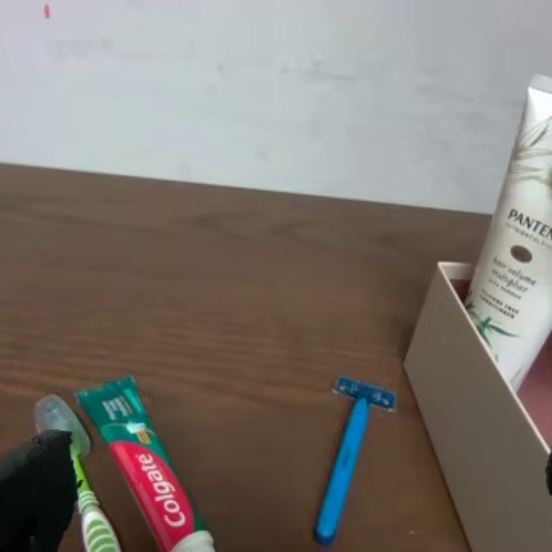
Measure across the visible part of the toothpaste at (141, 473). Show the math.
Real span: about 2.2 cm
Endpoints: (127, 481), (169, 460)
Span in the image = sqrt((169 - 127)^2 + (481 - 460)^2) = 47 px
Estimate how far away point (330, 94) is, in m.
0.551
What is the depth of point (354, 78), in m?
0.544
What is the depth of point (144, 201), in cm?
53.5
